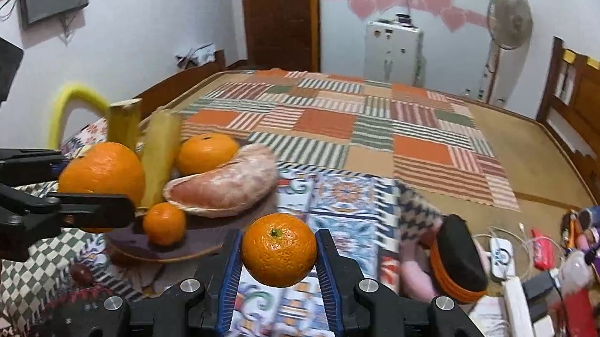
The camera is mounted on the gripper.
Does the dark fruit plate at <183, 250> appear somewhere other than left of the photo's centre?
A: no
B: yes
A: no
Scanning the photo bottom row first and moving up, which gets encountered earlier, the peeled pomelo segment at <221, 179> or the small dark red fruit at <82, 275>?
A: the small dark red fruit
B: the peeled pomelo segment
A: the small dark red fruit
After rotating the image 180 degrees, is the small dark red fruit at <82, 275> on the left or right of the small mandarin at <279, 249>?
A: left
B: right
B: right
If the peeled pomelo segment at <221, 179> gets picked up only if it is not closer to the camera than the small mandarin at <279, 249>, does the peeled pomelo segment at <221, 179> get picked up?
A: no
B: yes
B: yes
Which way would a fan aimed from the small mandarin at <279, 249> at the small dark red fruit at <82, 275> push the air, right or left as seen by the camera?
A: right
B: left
B: left
